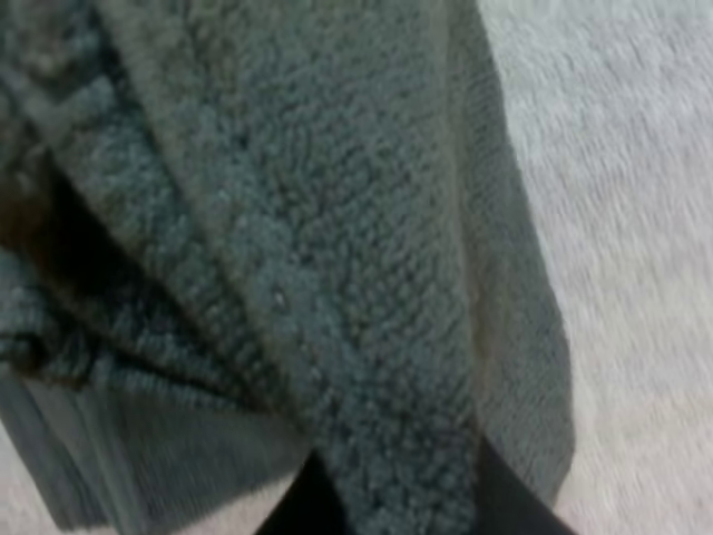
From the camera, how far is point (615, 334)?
250 millimetres

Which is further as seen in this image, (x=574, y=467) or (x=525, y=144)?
(x=574, y=467)

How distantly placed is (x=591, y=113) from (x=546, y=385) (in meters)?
0.089

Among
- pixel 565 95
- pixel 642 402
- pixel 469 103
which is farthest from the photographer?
pixel 642 402

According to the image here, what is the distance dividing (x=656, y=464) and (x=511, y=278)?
127 millimetres

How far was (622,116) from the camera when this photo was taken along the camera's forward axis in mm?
224

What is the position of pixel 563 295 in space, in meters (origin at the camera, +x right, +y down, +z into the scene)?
(0.068, 0.006, 0.240)

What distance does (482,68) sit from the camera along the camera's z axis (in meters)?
0.197

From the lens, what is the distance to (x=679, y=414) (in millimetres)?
267

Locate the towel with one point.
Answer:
(335, 246)

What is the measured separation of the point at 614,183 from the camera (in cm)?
23.1

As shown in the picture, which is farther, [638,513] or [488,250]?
[638,513]

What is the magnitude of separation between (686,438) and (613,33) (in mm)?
160

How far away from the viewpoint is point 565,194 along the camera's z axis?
0.229 meters

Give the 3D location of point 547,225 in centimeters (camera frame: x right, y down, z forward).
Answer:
(6.0, -1.8, 23.0)

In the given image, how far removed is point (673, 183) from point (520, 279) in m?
0.075

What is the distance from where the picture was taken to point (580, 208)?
9.11 inches

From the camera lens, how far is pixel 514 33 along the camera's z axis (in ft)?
0.685
